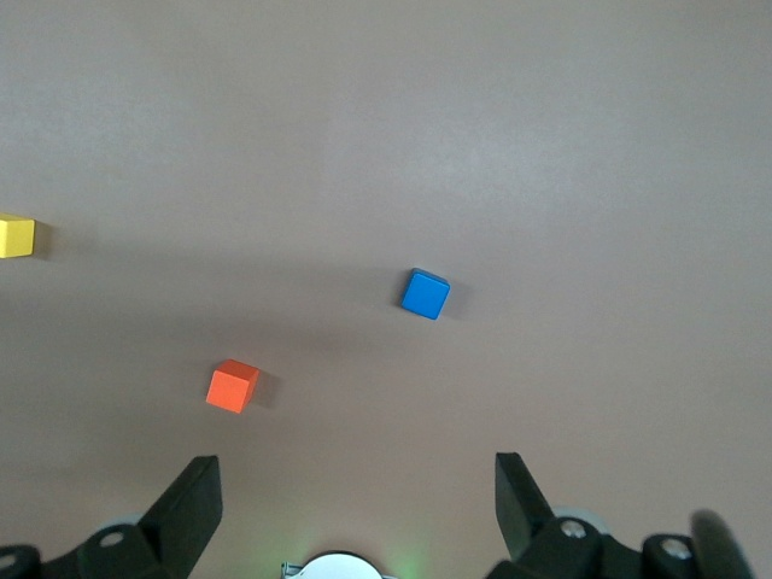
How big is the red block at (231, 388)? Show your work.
True size ≈ 6.6 cm
Endpoints: (225, 407), (240, 362)
Size in the image = √((240 - 225)² + (407 - 362)²) = 47 px
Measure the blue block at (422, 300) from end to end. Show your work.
True size ≈ 5.3 cm
Endpoints: (417, 314), (432, 276)
Size in the image = √((432 - 417)² + (314 - 276)²) = 41 px
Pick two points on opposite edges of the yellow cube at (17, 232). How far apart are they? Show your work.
True size ≈ 5.4 cm
Endpoints: (17, 216), (17, 256)
Size in the image = 256 - 216 = 40 px
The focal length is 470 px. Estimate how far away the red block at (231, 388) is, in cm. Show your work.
Depth = focal length × true size / size in the image = 470 × 6.6 / 47 = 66.0 cm
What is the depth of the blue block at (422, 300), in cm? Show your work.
Depth = focal length × true size / size in the image = 470 × 5.3 / 41 = 60.8 cm
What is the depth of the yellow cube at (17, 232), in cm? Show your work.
Depth = focal length × true size / size in the image = 470 × 5.4 / 40 = 63.5 cm
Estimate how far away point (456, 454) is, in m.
0.690
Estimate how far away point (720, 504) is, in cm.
69.3
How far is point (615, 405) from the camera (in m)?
0.669
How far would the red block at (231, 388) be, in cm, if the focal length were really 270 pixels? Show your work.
Depth = focal length × true size / size in the image = 270 × 6.6 / 47 = 37.9 cm
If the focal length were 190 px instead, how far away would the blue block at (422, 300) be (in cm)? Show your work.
Depth = focal length × true size / size in the image = 190 × 5.3 / 41 = 24.6 cm
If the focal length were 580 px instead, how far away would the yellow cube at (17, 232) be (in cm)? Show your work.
Depth = focal length × true size / size in the image = 580 × 5.4 / 40 = 78.3 cm
